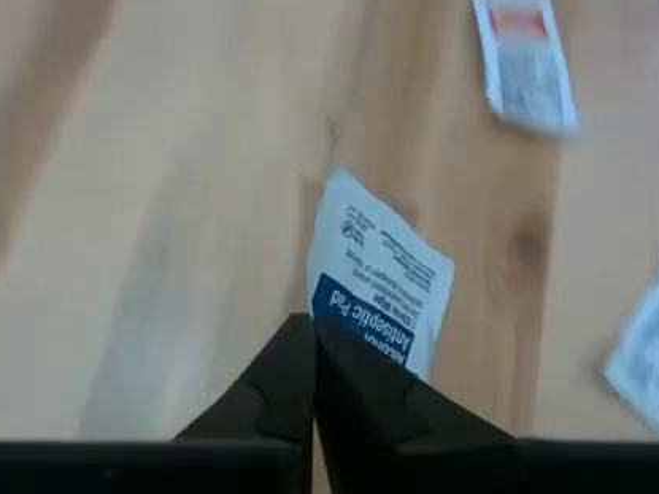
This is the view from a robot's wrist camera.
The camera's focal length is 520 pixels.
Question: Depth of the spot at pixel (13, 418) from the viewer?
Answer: About 146 millimetres.

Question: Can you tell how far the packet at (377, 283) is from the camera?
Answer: About 122 millimetres.

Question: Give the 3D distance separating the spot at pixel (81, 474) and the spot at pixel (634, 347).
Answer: About 175 millimetres.

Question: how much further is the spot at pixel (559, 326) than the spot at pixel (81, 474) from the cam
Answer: About 137 millimetres.

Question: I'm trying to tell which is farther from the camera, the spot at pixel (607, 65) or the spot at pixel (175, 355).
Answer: The spot at pixel (607, 65).

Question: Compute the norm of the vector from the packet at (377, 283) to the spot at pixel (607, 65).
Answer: About 142 millimetres.

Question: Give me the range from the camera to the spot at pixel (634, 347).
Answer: About 169 millimetres.

